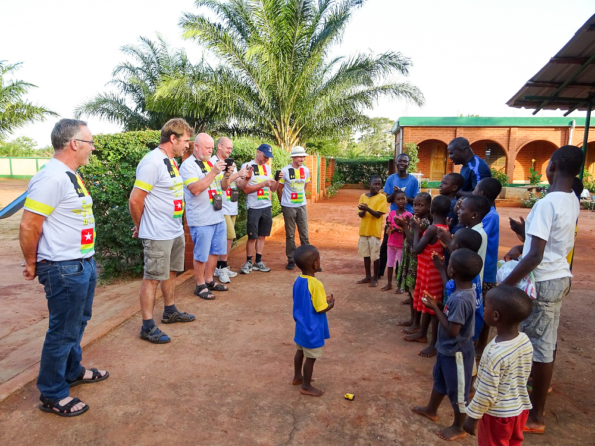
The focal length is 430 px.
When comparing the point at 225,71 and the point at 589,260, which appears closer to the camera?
the point at 589,260

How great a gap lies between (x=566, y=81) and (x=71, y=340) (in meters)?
5.79

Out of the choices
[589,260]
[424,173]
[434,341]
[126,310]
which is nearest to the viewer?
[434,341]

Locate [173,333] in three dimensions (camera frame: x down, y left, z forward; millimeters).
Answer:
(1117, 1249, 4363)

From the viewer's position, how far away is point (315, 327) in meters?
3.12

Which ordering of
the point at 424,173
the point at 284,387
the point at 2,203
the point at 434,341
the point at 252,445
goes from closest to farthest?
the point at 252,445 < the point at 284,387 < the point at 434,341 < the point at 2,203 < the point at 424,173

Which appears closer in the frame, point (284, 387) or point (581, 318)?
point (284, 387)

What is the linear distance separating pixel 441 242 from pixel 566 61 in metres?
2.77

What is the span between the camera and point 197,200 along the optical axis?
5.19m

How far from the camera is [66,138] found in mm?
3045

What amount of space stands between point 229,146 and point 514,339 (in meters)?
4.47

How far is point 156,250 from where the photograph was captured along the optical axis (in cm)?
407

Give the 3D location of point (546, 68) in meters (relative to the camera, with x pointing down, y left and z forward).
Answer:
(-1.78, -2.87, 5.00)

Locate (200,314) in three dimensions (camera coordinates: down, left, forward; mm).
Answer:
(1038, 1092, 4895)

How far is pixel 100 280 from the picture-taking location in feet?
21.9

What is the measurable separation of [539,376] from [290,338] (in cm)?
219

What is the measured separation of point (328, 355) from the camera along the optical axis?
3.92m

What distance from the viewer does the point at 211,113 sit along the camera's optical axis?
1711cm

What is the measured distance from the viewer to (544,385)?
2879 millimetres

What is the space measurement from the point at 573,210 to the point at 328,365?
2211 mm

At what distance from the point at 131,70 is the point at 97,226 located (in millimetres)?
16694

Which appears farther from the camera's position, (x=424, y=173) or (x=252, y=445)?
(x=424, y=173)

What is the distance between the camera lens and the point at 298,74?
1548cm
